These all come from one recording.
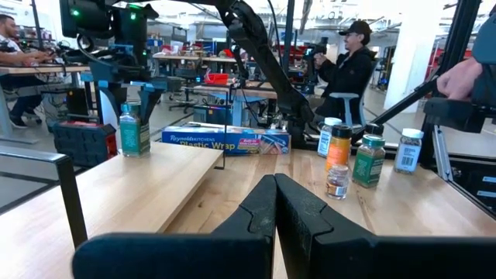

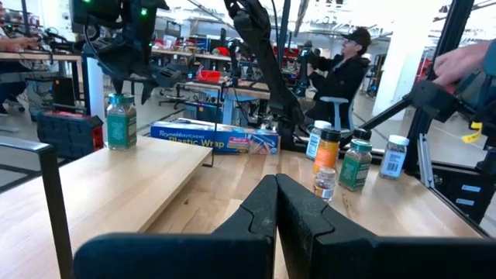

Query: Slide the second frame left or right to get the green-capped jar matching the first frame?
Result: right
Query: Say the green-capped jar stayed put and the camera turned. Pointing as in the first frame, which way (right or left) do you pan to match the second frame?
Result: right
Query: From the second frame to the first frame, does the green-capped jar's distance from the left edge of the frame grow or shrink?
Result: grow
